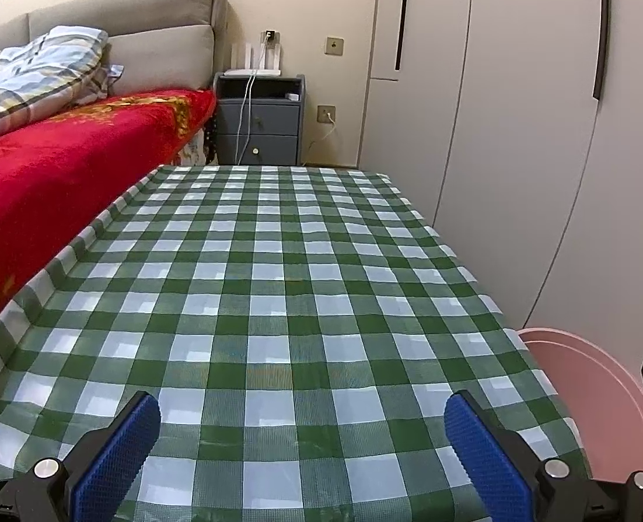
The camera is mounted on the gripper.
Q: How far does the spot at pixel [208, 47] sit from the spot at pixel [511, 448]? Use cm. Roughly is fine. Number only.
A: 152
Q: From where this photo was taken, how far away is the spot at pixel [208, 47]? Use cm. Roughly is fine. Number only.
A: 119
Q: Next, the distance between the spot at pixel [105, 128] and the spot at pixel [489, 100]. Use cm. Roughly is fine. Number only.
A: 74
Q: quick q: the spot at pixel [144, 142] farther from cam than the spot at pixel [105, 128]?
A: Yep
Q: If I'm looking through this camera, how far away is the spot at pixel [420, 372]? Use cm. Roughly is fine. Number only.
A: 26
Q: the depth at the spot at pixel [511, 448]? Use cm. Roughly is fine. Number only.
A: 7
